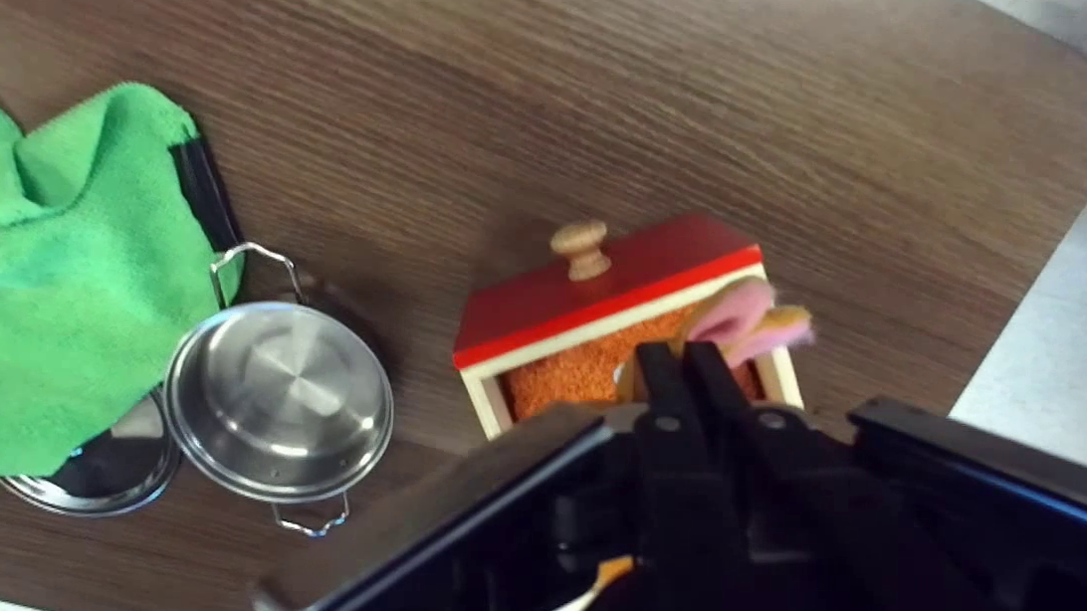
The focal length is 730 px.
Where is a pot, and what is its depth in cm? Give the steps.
Location: (280, 403)
Endpoints: (218, 482), (330, 315)
Apparent span = √((330 − 218)² + (482 − 315)²) = 201 px
Real span ≈ 9.4 cm
Depth = focal length × real span ÷ apparent span = 730 × 9.4 ÷ 201 = 34.1 cm
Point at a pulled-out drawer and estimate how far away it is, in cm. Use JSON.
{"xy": [613, 291], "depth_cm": 25.6}
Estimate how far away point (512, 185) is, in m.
0.33
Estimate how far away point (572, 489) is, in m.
0.11
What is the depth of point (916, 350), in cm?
37.0
